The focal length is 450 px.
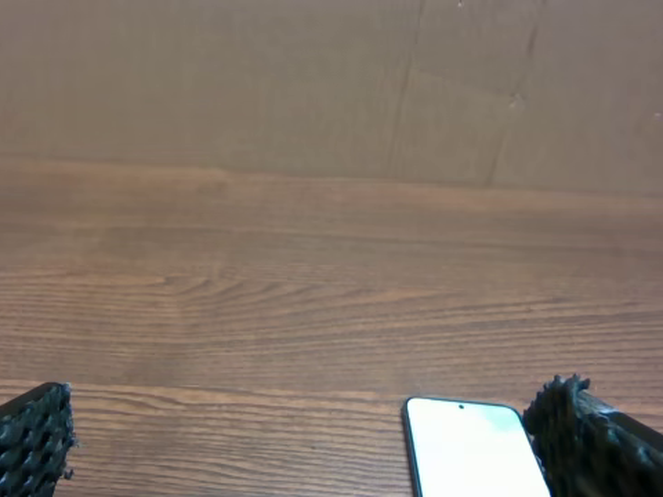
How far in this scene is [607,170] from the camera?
66.6 cm

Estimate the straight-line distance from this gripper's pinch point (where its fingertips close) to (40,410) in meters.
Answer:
0.05

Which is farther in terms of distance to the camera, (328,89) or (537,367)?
(328,89)

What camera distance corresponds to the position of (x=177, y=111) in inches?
21.90

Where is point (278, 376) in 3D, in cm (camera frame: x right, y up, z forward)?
(-3.8, -8.9, 30.9)

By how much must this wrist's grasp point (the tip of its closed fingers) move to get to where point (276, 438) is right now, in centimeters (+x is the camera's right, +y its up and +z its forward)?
(-2.3, -8.1, 17.4)

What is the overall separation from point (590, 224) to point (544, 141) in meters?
0.13

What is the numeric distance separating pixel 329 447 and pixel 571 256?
1.207 feet

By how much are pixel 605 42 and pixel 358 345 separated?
0.51 meters

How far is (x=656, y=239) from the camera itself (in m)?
0.57

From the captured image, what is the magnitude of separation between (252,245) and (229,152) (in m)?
0.20

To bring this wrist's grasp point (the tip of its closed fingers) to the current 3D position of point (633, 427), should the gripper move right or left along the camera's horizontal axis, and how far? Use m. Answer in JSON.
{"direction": "right", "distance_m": 0.059}

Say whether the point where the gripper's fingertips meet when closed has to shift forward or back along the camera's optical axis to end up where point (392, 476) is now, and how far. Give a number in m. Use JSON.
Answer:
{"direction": "forward", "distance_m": 0.165}

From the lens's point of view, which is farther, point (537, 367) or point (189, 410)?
point (537, 367)

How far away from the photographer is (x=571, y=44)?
57.3 cm

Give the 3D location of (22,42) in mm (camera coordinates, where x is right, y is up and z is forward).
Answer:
(-365, 245, 494)

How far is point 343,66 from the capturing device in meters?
0.55

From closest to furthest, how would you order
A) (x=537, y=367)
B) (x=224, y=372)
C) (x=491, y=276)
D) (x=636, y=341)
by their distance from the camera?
(x=224, y=372)
(x=537, y=367)
(x=636, y=341)
(x=491, y=276)

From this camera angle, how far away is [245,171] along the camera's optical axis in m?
0.60

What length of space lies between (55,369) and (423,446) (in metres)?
0.24

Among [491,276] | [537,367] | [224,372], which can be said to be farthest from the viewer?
[491,276]

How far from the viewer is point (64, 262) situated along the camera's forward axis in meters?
0.38

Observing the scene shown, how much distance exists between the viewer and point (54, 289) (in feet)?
1.16

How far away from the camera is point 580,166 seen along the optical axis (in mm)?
658

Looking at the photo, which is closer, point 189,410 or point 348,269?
point 189,410

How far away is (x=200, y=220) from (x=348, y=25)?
0.29m

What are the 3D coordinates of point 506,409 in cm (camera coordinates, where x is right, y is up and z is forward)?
(11.4, -10.6, 30.5)
